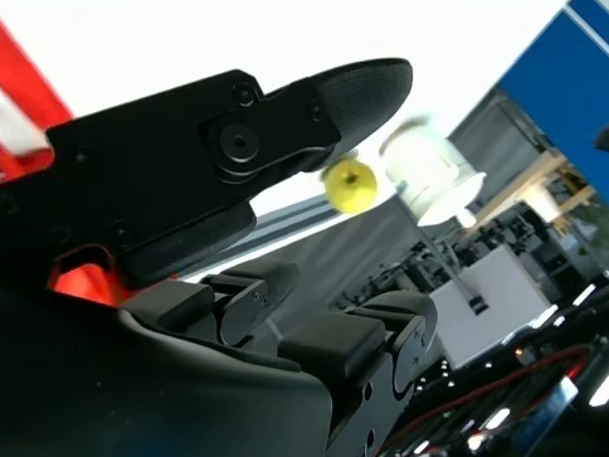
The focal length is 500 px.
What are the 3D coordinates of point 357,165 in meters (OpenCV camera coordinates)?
(0.054, -0.063, 0.501)

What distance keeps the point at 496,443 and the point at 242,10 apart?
4.325 m

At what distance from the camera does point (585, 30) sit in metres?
0.997

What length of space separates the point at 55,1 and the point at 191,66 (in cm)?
9.2

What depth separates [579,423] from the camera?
11.533ft

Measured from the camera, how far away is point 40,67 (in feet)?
0.779

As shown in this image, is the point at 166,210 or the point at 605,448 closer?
the point at 166,210

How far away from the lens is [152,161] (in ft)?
0.270

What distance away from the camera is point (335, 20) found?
351mm

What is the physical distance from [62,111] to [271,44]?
13.6 cm

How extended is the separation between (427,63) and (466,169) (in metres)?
0.116

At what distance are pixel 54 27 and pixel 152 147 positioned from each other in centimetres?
18.2

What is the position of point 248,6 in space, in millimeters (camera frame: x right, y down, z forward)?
(-32, -126, 289)

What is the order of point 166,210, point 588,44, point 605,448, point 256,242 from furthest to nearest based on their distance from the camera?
point 605,448 → point 588,44 → point 256,242 → point 166,210

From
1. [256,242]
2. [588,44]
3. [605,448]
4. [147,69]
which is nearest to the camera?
[147,69]

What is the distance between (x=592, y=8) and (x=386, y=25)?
82.0 centimetres

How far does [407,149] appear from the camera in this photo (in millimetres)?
541

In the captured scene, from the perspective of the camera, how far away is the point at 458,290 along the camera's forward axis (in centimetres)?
160.6

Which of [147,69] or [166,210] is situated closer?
[166,210]

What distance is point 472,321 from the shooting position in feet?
5.124

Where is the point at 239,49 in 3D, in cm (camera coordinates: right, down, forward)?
(-4.0, -11.1, 31.5)

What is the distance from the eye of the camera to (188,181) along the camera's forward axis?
8.5cm
